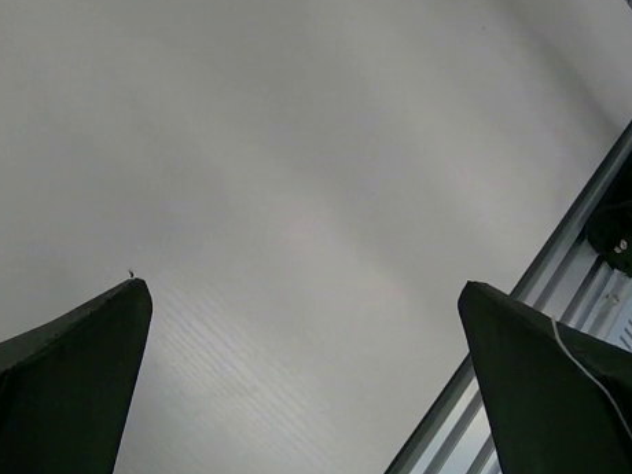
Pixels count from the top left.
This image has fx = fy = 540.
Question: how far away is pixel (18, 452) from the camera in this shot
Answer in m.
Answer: Roughly 0.084 m from the viewpoint.

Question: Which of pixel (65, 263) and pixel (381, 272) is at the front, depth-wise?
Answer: Pretty sure it's pixel (65, 263).

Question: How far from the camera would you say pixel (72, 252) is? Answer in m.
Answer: Maybe 0.328 m.

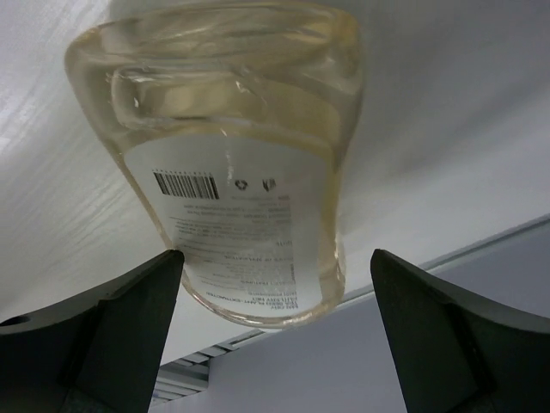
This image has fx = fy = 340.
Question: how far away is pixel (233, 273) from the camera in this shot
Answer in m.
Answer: Roughly 0.149 m from the viewpoint.

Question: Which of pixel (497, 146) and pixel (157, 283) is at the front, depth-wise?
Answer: Pretty sure it's pixel (157, 283).

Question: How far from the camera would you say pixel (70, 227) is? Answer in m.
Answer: Maybe 0.201 m.

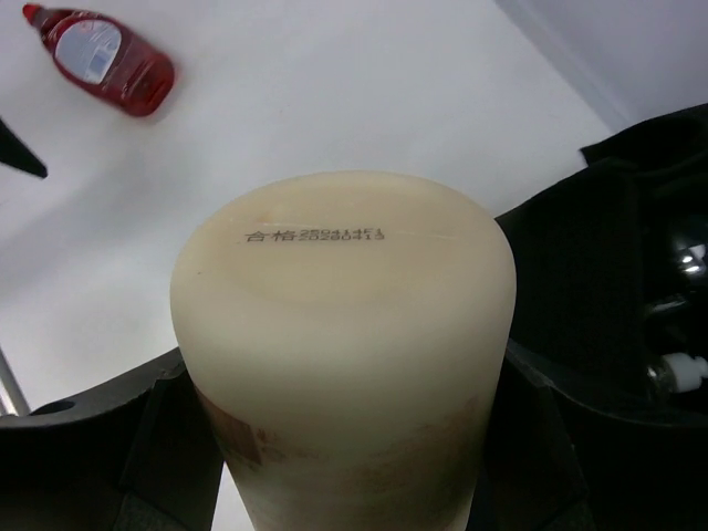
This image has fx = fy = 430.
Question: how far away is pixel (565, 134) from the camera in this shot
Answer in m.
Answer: Roughly 0.461 m from the viewpoint.

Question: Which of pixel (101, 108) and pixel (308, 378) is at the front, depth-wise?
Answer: Pretty sure it's pixel (308, 378).

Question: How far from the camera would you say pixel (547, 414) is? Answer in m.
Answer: Maybe 0.081 m.

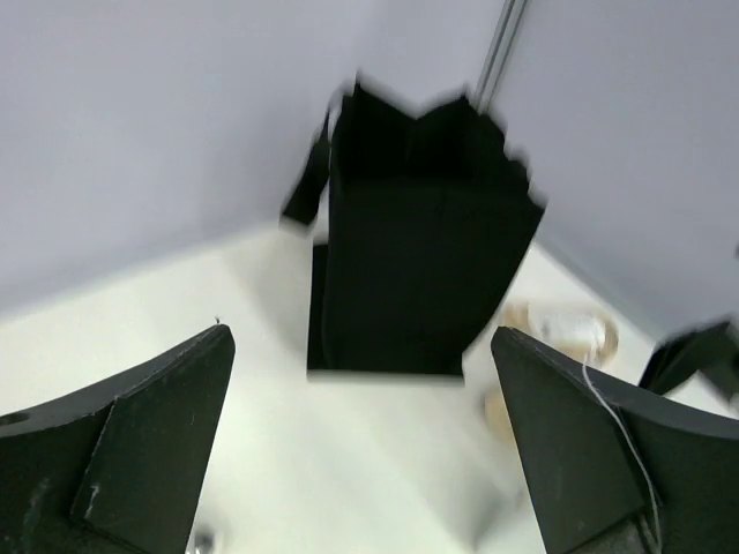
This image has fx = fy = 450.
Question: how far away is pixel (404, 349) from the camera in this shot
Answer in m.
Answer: Roughly 0.582 m from the viewpoint.

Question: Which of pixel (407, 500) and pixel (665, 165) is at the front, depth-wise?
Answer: Pretty sure it's pixel (407, 500).

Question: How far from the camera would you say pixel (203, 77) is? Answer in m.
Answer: Maybe 0.550 m.

